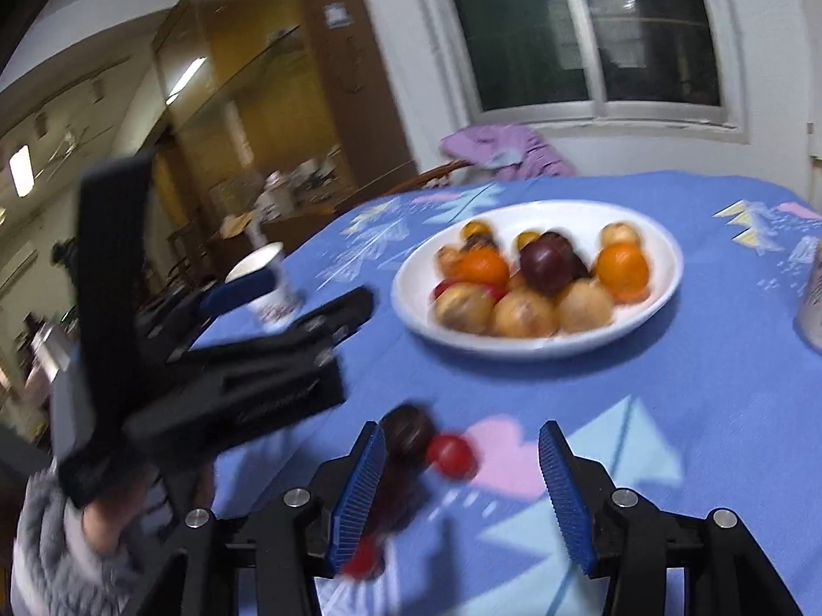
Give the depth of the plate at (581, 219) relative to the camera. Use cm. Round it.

37 centimetres

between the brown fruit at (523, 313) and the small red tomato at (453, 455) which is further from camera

the brown fruit

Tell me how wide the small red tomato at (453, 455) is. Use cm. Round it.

3 centimetres

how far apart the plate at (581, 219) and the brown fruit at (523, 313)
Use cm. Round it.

20 centimetres

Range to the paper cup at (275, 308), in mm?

381 millimetres

